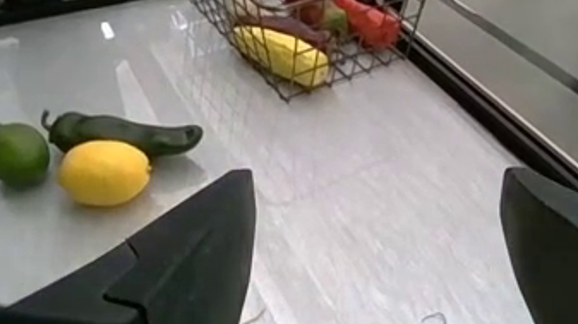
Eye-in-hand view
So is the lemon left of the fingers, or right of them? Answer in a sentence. To center on the lemon, the arm must translate left.
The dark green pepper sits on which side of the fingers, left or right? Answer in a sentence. The dark green pepper is positioned to the gripper's left.
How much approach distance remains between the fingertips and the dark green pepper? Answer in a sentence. Counting only the direction the gripper points, the dark green pepper is ahead of the jaw tips by 33.1 cm.
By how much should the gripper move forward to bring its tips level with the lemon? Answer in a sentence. The lemon lies ahead of the gripper tips, along the gripper axis, by 28.0 cm.
